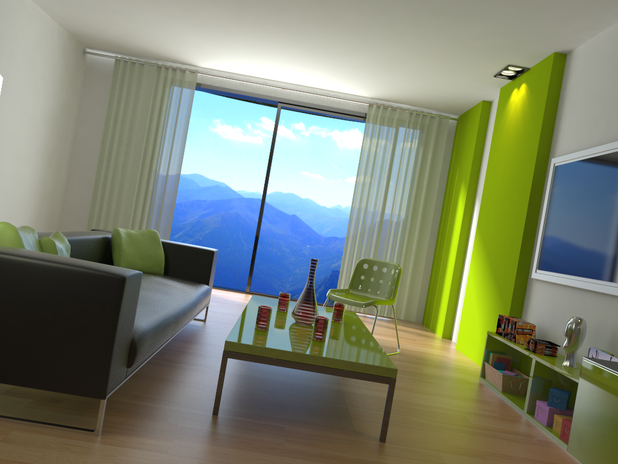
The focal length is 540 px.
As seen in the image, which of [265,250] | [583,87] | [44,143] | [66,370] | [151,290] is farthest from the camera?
[265,250]

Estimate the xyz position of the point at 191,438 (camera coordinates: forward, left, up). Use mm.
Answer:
(2155, 475, -832)

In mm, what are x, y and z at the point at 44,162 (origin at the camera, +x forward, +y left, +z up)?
(5964, 2942, 777)

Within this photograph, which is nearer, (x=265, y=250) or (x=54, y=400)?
(x=54, y=400)

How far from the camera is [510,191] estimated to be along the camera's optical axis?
464 centimetres

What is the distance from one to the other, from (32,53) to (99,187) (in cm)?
169

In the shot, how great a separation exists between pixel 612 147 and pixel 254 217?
10006mm

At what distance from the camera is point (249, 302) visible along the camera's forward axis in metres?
3.70

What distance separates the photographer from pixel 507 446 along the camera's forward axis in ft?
8.93

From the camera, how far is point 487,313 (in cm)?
470

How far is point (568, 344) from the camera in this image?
3165mm

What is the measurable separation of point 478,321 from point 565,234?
4.61 feet

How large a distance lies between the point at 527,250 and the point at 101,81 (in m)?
5.28

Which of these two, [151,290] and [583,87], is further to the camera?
[583,87]

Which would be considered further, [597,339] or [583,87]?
[583,87]

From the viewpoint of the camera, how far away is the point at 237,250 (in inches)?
503

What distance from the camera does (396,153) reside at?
6.59 m

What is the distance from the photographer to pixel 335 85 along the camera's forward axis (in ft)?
20.5

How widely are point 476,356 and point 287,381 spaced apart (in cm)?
227

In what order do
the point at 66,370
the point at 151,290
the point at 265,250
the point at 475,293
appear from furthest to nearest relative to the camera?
the point at 265,250, the point at 475,293, the point at 151,290, the point at 66,370

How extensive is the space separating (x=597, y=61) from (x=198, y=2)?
3122 millimetres

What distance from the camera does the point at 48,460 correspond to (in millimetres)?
1792

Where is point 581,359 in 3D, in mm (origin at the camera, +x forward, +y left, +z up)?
(3332, -1696, -795)
